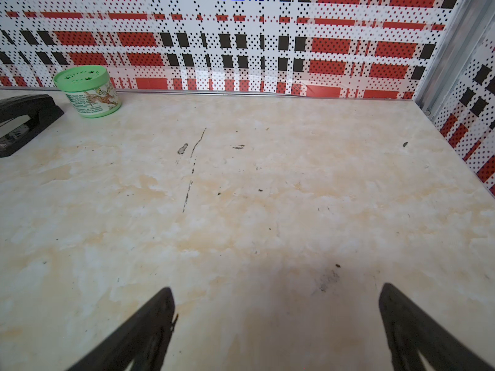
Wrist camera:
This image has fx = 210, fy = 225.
Check: the stapler lies to the left of the end effector?
A. No B. Yes
Answer: B
What is the depth gap between the gripper fingertips and the stapler, along the approach direction only?
A. 251mm B. 697mm C. 418mm D. 150mm
Answer: A
In the camera on the hand, the stapler is how much up or down from the gripper center line?
A. 42mm down B. 42mm up
Answer: B
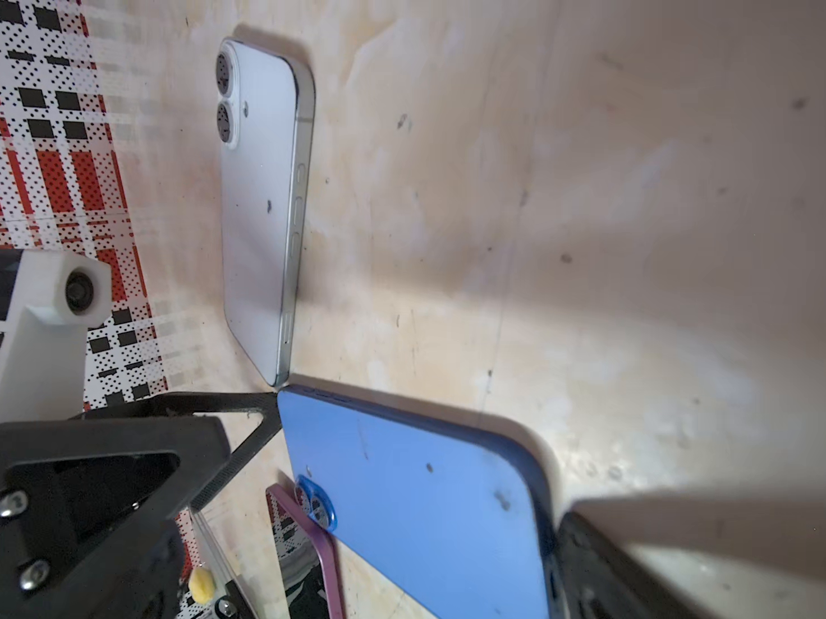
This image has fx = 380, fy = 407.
Check: the pink-edged phone located at (302, 543) lies to the left of the end effector?
A. Yes B. No
Answer: A
What is the depth gap between the gripper fingertips and the pink-edged phone located at (302, 543), along the approach direction only?
A. 19mm B. 39mm C. 82mm
Answer: C
In the camera on the hand, the white phone located at (265, 82) is how much up or down from the gripper center line?
A. 101mm up B. 101mm down
Answer: A
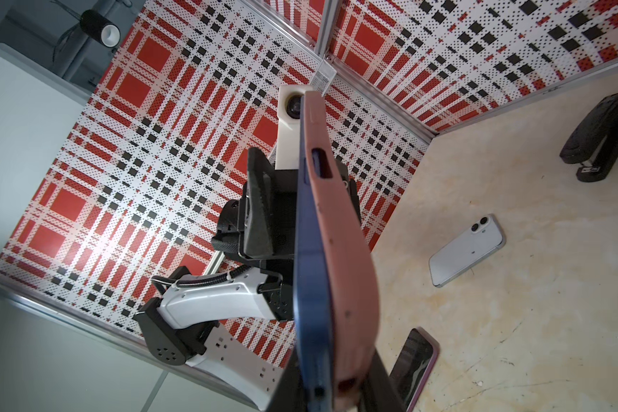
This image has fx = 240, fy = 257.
Check: the black stapler lies to the left of the end effector?
A. Yes B. No
Answer: B
What is the depth gap between the gripper fingertips and the black stapler, along the approach direction only?
A. 144mm B. 230mm
Answer: B
In the camera on the hand, the black stapler is how much up or down from the gripper center line?
A. 26mm up B. 26mm down
Answer: A
